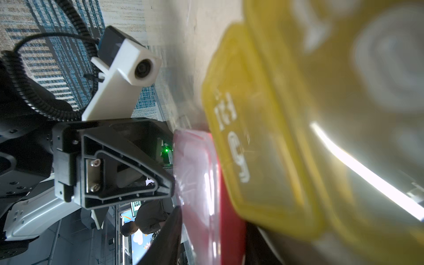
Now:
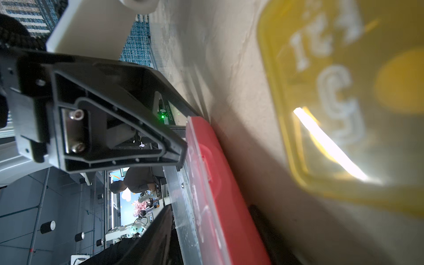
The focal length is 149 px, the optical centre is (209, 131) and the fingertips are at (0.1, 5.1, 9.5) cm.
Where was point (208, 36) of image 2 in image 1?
[193, 77]
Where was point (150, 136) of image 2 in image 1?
[146, 175]
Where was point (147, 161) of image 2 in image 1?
[145, 195]
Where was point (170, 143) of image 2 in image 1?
[162, 179]
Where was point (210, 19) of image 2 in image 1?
[192, 64]
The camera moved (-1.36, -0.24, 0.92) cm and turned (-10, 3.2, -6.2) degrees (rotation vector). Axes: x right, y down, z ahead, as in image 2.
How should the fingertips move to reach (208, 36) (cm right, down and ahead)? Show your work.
Same point in image 1: (193, 77)
Lens distortion: small
With the camera's turn undone = (193, 77) rotated by (10, -3.2, 6.2) degrees = (191, 43)
Shift in x = 191 − 208 = -17 px
Pixels from centre = 191 − 209 = -18 px
Depth = (focal length × move right − pixels from centre × move ahead) ÷ shift = (149 × (-1.36) − (-18) × 0.92) ÷ (-17) = (-202.64 − (-16.56)) ÷ (-17) = -186.08 ÷ (-17) = 10.9 cm
Right of the camera ≈ -0.1 cm
Down from the camera ≈ -6.4 cm
From the fingertips = (right, down, depth) − fingertips = (-0.1, -6.4, 10.9) − (0.1, 5.1, 9.5) = (-0.2, -11.5, 1.4) cm
Between the fingers? no
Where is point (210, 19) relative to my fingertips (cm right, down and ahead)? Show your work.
Same point in image 1: (192, 64)
Lens distortion: small
With the camera's turn undone = (192, 64) rotated by (10, -3.2, 6.2) degrees = (191, 27)
Shift in x = 191 − 210 = -19 px
Pixels from centre = 191 − 209 = -18 px
Depth = (focal length × move right − pixels from centre × move ahead) ÷ shift = (149 × (-1.36) − (-18) × 0.92) ÷ (-19) = (-202.64 − (-16.56)) ÷ (-19) = -186.08 ÷ (-19) = 9.8 cm
Right of the camera ≈ 0.0 cm
Down from the camera ≈ -6.8 cm
From the fingertips = (right, down, depth) − fingertips = (0.0, -6.8, 9.8) − (0.1, 5.1, 9.5) = (-0.1, -11.9, 0.3) cm
Between the fingers? no
